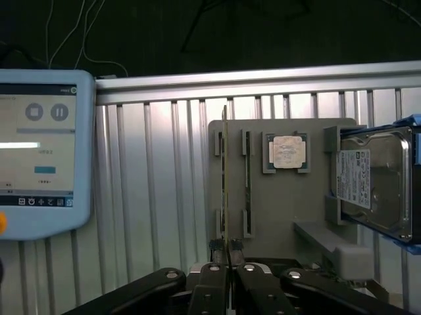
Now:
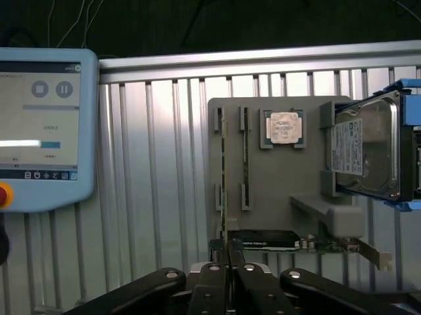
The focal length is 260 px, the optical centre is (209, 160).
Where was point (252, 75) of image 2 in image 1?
[254, 96]
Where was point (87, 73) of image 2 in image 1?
[83, 96]
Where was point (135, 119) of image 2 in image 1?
[133, 140]
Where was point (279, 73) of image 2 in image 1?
[282, 94]
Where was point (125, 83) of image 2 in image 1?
[123, 103]
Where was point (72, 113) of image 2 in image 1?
[68, 136]
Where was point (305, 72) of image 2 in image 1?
[309, 93]
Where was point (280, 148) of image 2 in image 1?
[283, 173]
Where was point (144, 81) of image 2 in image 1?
[142, 102]
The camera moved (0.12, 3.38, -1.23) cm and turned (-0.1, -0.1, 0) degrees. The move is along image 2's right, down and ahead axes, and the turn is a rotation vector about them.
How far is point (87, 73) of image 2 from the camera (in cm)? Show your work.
In image 1: (83, 96)
Lens distortion: small
Corrected for the turn = (83, 96) rotated by (0.1, 0.1, 0) degrees = (84, 96)
Shift in y = 96 − 73 = 23 px
Pixels from centre = 96 − 160 = -64 px
Depth = (focal length × move down − pixels from centre × move ahead) / shift = (260 × 3.38 − (-64) × (-1.23)) / 23 = (878.8 − 78.72) / 23 = 800.08 / 23 = 34.8 cm
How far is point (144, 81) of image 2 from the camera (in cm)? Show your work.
In image 1: (142, 102)
Lens distortion: small
Corrected for the turn = (142, 102) rotated by (0.1, 0.1, 0) degrees = (142, 102)
Shift in y = 102 − 81 = 21 px
Pixels from centre = 102 − 160 = -58 px
Depth = (focal length × move down − pixels from centre × move ahead) / shift = (260 × 3.38 − (-58) × (-1.23)) / 21 = (878.8 − 71.34) / 21 = 807.46 / 21 = 38.5 cm
